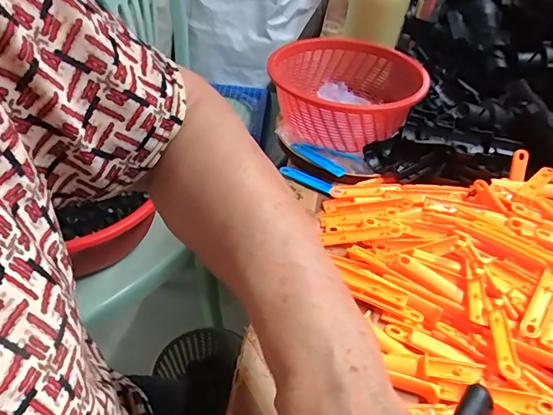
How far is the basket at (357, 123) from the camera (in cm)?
53.3
